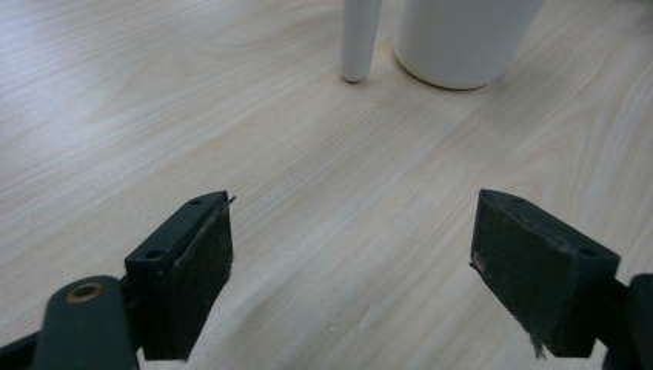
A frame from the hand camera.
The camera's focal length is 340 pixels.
Operator: Please tell me the depth of the cup at (462, 39) as seen from the camera. (Unit: centimeters) No need to be exact.
Robot: 18
Operator: Please tell me the depth of pixel (264, 73) as seen from the camera. (Unit: centimeters) No need to be exact.
Robot: 20
Operator: Please tell me the depth of pixel (250, 42) as seen from the camera. (Unit: centimeters) No need to be exact.
Robot: 22
Operator: Please tell me the depth of pixel (431, 352) as seen from the camera. (Unit: centimeters) No need to be exact.
Robot: 12
Operator: Please tell me the depth of pixel (341, 256) as seen from the camera. (Unit: centimeters) No need to be exact.
Robot: 14
Operator: Please tell me the depth of pixel (549, 232) as seen from the camera. (Unit: centimeters) No need to be exact.
Robot: 7
Operator: Camera distance of pixel (341, 295), in centimeters? No need to be exact.
Robot: 13
